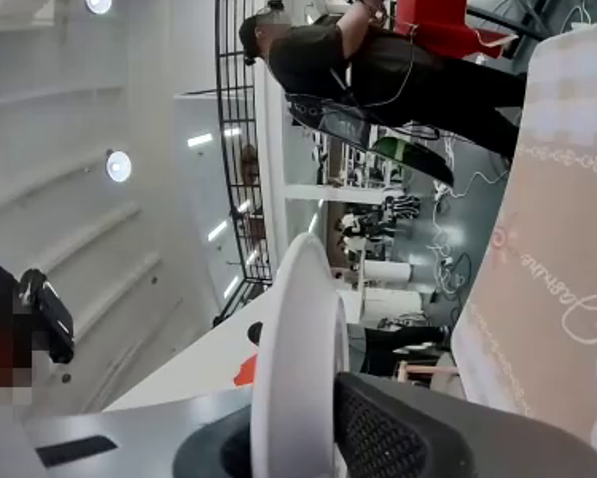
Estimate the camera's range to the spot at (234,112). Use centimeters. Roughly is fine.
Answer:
About 455 cm.
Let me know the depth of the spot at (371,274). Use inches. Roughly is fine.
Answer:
It's 124 in away.
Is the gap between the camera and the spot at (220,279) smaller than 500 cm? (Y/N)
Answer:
N.
